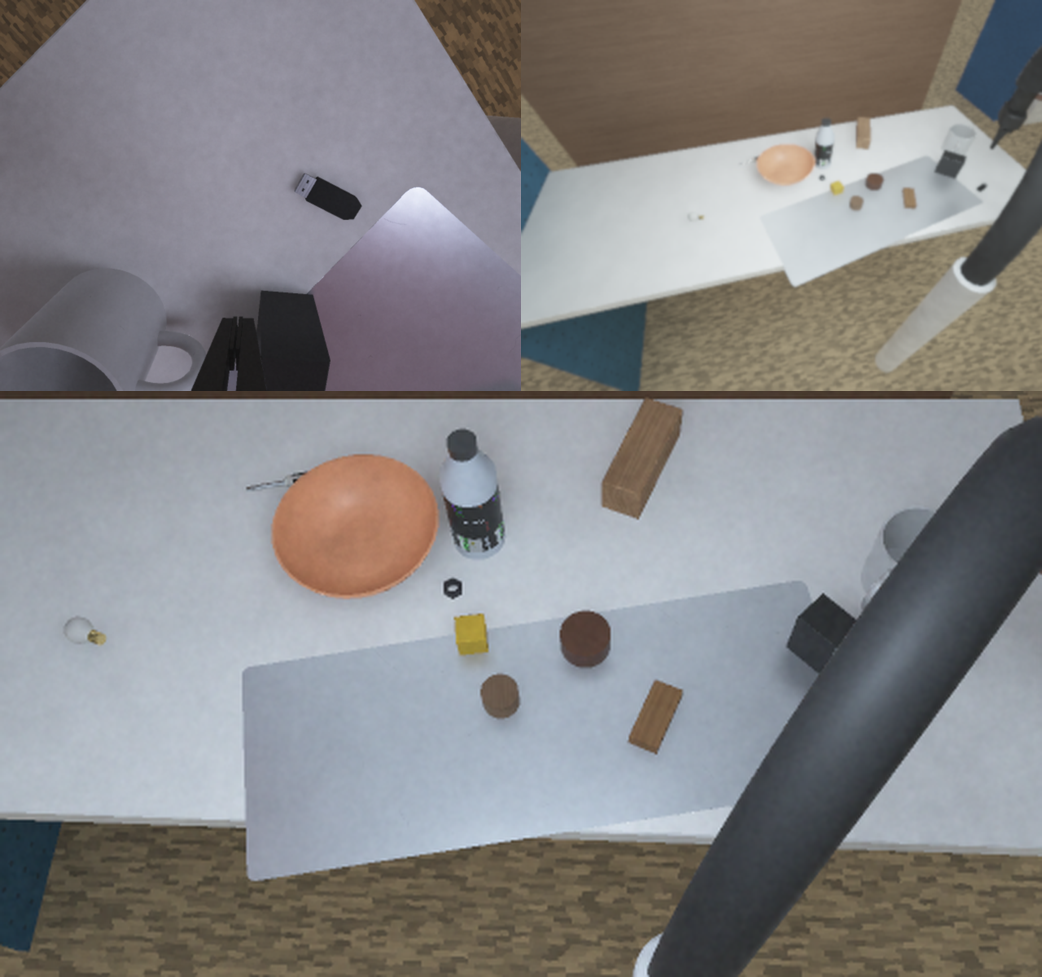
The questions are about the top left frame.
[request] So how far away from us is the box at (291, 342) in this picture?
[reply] Roughly 20.1 cm from the viewpoint.
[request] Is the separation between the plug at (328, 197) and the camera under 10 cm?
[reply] Nope.
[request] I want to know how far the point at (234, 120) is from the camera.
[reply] The point at (234, 120) sits about 22.1 cm away.
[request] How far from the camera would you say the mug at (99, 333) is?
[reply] 19.1 cm from the camera.
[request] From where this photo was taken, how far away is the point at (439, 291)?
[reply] I'd say 25.3 cm.
